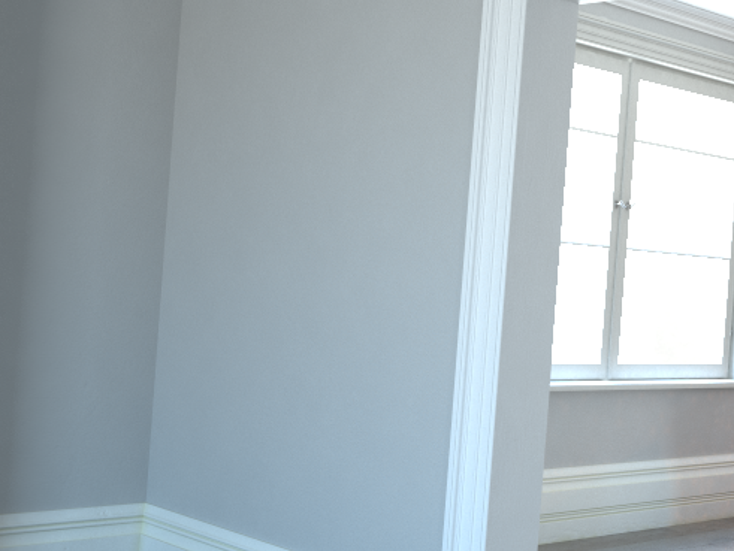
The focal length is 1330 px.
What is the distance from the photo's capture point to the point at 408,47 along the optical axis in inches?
156

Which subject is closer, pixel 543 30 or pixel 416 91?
pixel 543 30

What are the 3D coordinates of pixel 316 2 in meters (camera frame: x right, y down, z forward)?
(-0.16, -0.88, 4.27)

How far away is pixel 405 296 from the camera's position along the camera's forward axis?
391 centimetres

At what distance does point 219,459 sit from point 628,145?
3.16 metres

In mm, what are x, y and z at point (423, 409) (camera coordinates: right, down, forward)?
(164, 389, 3834)

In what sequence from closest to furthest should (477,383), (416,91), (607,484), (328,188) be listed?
1. (477,383)
2. (416,91)
3. (328,188)
4. (607,484)

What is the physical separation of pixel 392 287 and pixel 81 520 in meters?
1.52

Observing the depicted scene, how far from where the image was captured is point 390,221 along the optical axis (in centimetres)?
397

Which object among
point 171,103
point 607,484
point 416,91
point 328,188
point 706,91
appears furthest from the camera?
point 706,91

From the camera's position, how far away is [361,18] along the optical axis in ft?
13.5

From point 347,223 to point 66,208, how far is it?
107cm

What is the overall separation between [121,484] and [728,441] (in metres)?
4.01

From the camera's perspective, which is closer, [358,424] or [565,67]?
[565,67]

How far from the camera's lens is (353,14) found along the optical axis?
4139 millimetres

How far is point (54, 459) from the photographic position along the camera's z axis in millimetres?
4582

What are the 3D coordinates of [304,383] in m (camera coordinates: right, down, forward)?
(-0.20, 0.34, 4.23)

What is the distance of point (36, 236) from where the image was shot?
4486 millimetres

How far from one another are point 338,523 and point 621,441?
307cm

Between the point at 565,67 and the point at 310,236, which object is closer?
the point at 565,67

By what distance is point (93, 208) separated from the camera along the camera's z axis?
15.2 ft

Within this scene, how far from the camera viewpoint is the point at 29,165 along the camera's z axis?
14.6ft

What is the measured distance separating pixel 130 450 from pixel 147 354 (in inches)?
13.8
